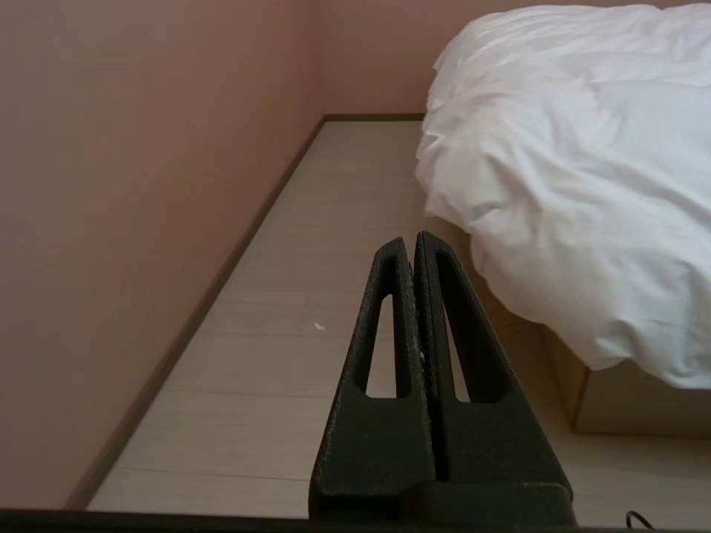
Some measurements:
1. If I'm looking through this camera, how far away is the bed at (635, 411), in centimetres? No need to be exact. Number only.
83
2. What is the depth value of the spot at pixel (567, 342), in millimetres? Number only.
590
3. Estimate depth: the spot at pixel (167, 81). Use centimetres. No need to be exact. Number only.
108
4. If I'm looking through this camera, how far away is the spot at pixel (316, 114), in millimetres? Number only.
2617
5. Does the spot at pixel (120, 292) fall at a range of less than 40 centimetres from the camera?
no
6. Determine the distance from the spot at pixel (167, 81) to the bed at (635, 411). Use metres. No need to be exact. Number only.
1.15
